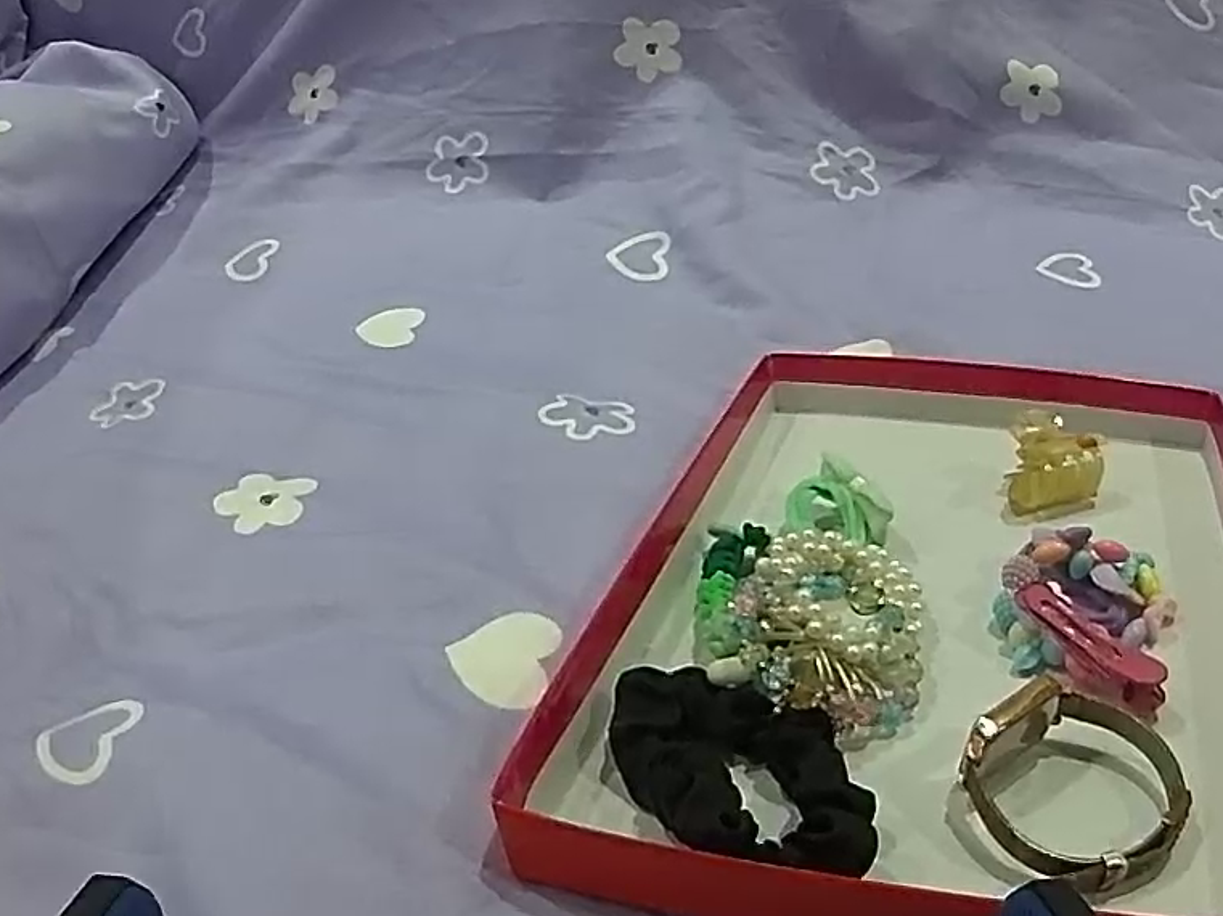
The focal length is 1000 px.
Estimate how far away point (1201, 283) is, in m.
0.462
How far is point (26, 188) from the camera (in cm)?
51.4
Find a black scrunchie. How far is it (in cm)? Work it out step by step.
Location: (674, 733)
Opposite edges: (610, 741), (872, 792)
Span in the image = sqrt((872 - 610)**2 + (792 - 741)**2) = 267 px
Real span ~ 7.2 cm
Distance from the camera = focal length * real span / span in the image = 1000 * 7.2 / 267 = 27.0 cm
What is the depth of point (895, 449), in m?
0.410
